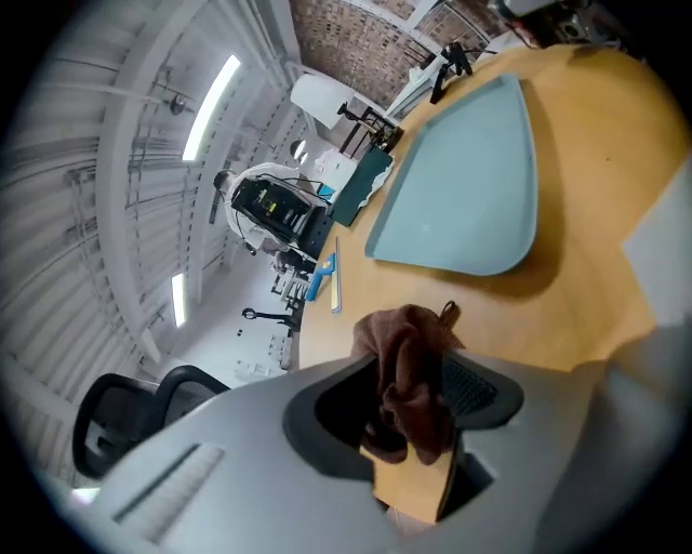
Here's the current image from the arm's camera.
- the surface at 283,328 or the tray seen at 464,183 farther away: surface at 283,328
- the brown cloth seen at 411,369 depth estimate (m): 0.10
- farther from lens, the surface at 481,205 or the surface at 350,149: surface at 350,149
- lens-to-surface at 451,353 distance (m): 0.09
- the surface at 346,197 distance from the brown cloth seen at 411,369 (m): 0.44
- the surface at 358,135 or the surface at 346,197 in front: surface at 346,197
